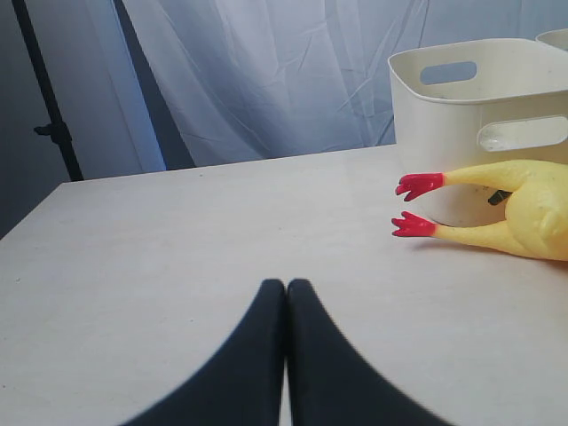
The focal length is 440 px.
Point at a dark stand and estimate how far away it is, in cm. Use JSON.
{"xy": [53, 133], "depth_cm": 79.4}
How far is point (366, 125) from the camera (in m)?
0.831
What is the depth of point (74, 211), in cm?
63.2
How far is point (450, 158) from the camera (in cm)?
42.2
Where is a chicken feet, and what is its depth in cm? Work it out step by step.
Position in the image: (417, 186)
Endpoints: (395, 193), (441, 173)
Size in the image = √((441 − 395)² + (193 − 173)²) = 50 px
True size ≈ 4.5 cm
Distance = focal length × true size ÷ size in the image = 440 × 4.5 ÷ 50 = 39.6 cm
